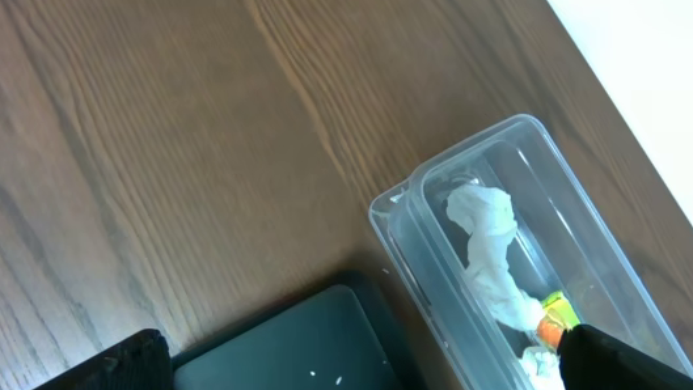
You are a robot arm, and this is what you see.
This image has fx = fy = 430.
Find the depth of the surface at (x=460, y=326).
About 37.0 cm.
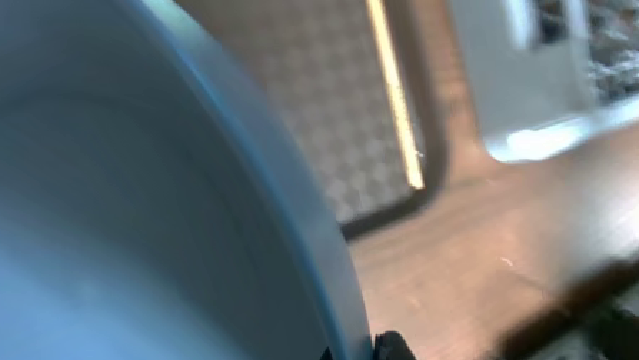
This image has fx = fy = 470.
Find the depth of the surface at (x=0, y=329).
About 14.6 cm.
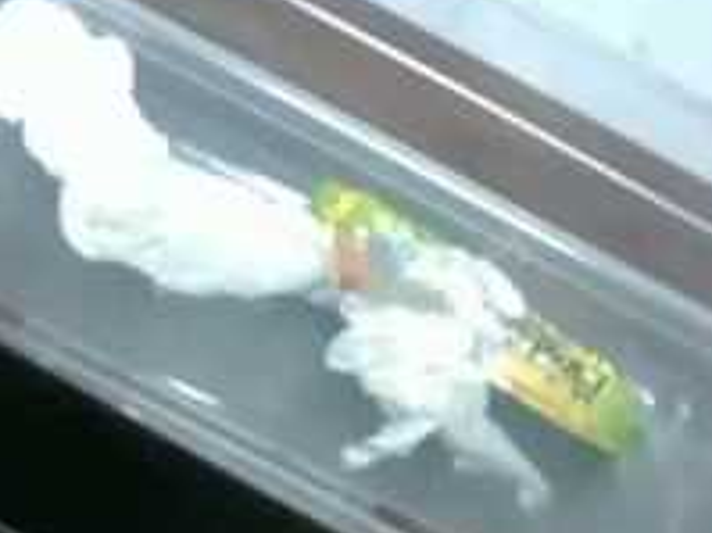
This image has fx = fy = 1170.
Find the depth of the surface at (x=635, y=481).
About 29.1 cm.
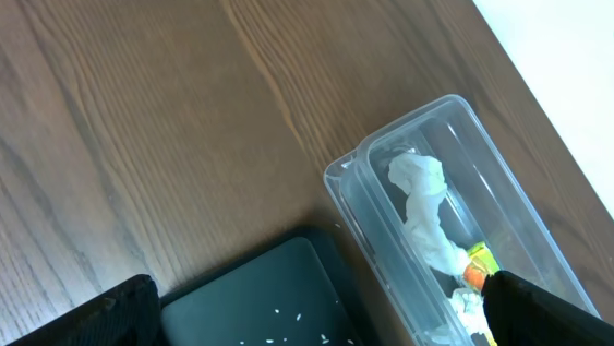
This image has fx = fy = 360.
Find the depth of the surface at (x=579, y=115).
About 46.2 cm.
